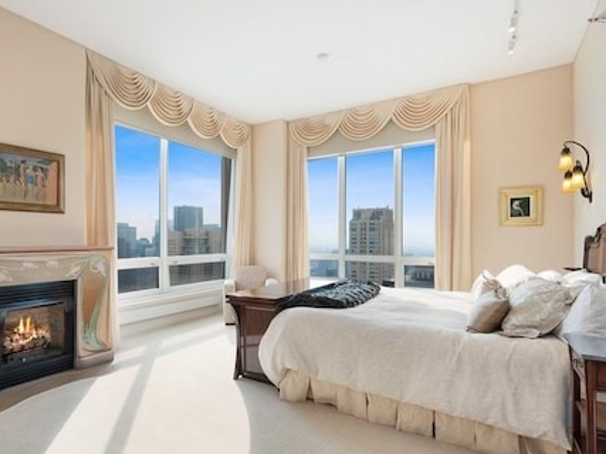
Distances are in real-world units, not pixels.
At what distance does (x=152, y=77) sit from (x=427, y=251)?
4.14 m

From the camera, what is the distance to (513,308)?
2.41m

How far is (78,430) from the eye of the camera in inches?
82.8

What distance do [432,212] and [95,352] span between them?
4.34 m

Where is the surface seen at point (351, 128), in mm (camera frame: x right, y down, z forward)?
(632, -1400, 5549)

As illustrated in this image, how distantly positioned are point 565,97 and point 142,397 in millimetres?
5177

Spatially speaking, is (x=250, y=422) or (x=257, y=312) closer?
(x=250, y=422)

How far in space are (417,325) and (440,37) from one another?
2.82m

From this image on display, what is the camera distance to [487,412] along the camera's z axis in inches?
84.6

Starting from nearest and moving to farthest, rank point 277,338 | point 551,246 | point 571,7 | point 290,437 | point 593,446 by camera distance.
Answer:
point 593,446, point 290,437, point 277,338, point 571,7, point 551,246

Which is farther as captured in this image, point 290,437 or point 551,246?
point 551,246

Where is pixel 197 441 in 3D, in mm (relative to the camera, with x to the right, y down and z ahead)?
(-638, 1292, 2102)

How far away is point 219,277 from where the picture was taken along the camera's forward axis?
5848 mm

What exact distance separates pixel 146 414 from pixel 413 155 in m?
4.61

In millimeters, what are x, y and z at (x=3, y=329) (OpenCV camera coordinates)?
(-2441, 838, 2649)

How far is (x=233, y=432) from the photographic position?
88.2 inches

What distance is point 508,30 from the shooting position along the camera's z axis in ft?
12.3

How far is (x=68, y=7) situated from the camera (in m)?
2.92

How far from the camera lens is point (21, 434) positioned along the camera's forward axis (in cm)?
200

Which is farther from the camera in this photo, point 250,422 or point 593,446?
point 250,422

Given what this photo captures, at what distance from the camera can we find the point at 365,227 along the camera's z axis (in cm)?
573

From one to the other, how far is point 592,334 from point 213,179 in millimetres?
4954

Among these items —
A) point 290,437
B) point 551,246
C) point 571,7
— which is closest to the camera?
point 290,437
